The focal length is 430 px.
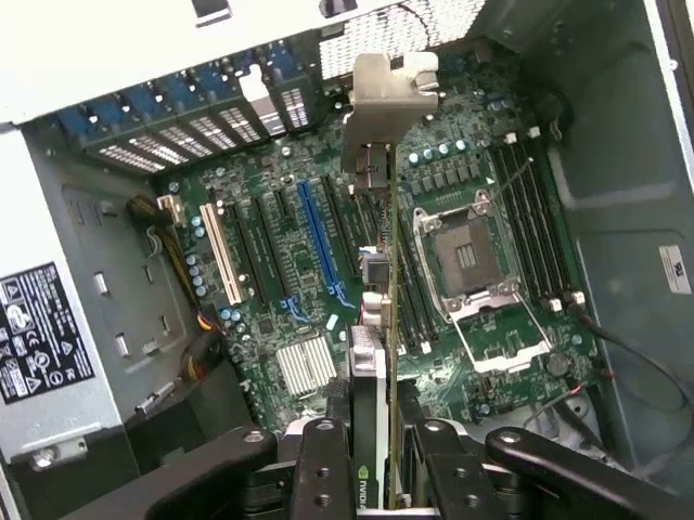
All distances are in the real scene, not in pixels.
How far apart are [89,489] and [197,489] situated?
0.200 metres

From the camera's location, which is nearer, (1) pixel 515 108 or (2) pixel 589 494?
(2) pixel 589 494

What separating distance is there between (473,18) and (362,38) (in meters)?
0.084

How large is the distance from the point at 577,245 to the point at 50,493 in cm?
40.7

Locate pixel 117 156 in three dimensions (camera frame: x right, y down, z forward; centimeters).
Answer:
(-15.5, -7.4, 28.8)

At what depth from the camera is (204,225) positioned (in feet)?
1.190

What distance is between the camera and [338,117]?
1.192 feet

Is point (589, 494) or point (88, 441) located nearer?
point (589, 494)

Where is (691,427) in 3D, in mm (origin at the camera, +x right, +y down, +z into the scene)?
(232, 109, 283)

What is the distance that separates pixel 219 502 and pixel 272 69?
23.5cm

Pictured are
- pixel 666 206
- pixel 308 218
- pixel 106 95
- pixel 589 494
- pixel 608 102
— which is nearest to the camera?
pixel 589 494

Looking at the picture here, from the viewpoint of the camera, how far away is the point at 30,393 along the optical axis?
225mm

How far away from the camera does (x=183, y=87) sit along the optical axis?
24.2 centimetres

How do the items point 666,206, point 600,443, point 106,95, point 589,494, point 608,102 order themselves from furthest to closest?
1. point 600,443
2. point 608,102
3. point 666,206
4. point 106,95
5. point 589,494

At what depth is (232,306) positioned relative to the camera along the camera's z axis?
1.206 feet

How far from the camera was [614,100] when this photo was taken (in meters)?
0.263

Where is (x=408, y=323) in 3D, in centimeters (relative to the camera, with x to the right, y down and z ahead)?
(5.4, 5.0, 36.9)

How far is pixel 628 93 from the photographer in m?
0.248

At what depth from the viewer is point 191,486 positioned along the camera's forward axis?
0.264 feet

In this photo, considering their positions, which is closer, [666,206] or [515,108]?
[666,206]

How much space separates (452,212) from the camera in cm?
36.2

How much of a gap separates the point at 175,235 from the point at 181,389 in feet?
0.465

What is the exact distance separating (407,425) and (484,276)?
27.5 cm
